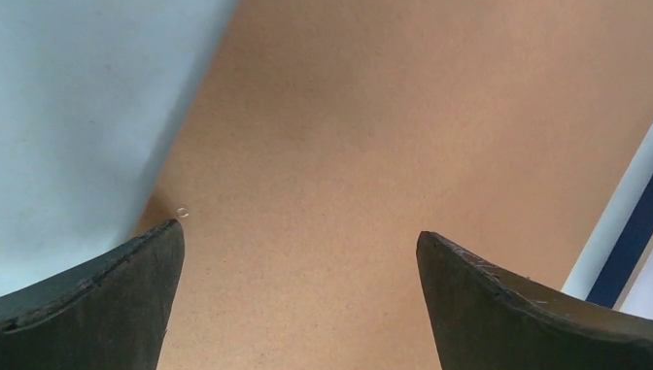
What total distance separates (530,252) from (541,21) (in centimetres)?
14.7

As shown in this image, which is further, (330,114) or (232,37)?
(330,114)

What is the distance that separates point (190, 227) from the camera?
156 mm

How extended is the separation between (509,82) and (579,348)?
18.9 centimetres

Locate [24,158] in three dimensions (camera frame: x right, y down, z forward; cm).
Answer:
(-9.3, -0.8, 12.2)

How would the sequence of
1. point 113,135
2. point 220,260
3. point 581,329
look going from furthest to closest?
point 220,260 > point 113,135 > point 581,329

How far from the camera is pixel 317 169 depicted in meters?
0.18

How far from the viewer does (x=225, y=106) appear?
0.494 ft

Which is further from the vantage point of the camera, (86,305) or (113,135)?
(113,135)

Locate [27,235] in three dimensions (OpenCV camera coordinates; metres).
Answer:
(-0.097, 0.016, 0.128)

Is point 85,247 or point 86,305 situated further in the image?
point 85,247

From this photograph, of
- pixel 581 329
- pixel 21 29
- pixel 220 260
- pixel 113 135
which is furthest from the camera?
pixel 220 260

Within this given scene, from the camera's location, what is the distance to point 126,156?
0.451 feet

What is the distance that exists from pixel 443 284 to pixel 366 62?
98mm

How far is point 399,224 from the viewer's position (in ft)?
0.70

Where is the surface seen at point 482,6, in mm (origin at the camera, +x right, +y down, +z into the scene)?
(73, -84, 201)

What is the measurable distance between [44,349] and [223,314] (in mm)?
108

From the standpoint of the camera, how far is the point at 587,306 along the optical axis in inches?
3.32

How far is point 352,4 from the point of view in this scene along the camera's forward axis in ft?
0.54

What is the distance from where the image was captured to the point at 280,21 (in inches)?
6.01

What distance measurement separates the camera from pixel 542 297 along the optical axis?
0.293 ft

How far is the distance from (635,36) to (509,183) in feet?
0.43

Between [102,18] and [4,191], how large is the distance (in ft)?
0.20
